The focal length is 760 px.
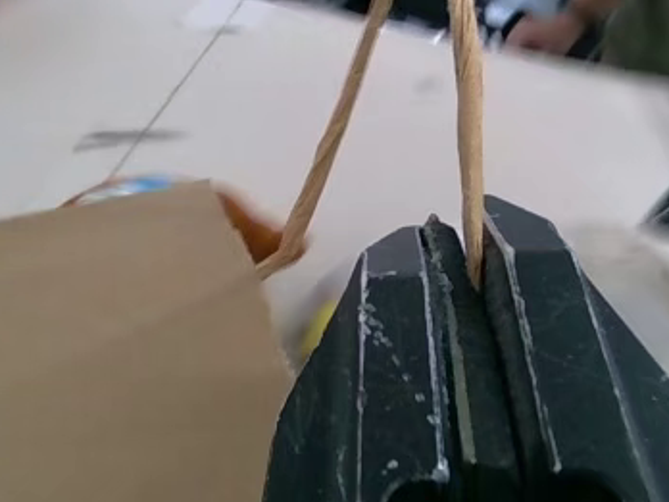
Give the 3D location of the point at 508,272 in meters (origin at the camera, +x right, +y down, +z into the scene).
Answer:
(0.016, 0.002, 0.071)

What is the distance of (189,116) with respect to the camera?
0.449 m

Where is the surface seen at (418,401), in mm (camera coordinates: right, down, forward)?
(7, 12, 62)

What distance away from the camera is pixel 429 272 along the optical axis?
0.075 metres

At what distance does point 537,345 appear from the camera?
6.4 centimetres

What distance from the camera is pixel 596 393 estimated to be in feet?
0.197

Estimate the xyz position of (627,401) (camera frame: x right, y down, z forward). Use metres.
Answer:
(0.023, 0.012, 0.060)

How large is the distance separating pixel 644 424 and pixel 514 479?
1.1 centimetres

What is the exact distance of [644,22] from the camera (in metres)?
0.889

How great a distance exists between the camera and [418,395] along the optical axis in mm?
62

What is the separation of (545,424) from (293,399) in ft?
0.073

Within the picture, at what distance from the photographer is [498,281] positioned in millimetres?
72

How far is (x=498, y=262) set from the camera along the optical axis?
7.3 cm

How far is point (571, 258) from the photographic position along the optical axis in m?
0.073
